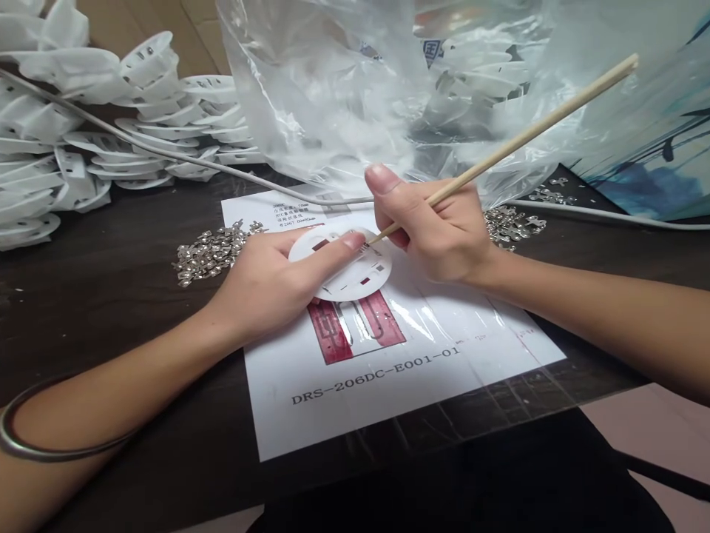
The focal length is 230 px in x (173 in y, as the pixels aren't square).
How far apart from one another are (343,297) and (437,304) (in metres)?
0.08

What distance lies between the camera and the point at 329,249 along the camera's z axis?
0.14 m

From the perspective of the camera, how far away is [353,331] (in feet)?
0.57

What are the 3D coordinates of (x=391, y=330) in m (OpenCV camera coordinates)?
(0.028, 0.063, 0.173)

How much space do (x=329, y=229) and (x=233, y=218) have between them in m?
0.15

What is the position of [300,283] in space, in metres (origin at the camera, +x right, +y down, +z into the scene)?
(-0.029, 0.012, 0.126)

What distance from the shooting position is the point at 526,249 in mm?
211

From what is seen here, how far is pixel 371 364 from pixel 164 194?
335 mm

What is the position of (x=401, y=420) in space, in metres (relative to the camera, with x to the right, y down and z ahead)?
(0.029, 0.125, 0.143)

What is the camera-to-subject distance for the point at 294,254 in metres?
0.15

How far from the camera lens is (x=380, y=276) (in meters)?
0.16

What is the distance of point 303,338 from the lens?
17.3cm

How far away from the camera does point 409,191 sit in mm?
106

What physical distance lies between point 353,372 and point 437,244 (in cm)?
12.6

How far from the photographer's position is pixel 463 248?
11.9 cm

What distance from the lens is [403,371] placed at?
0.16 meters

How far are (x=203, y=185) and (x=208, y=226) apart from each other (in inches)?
3.44
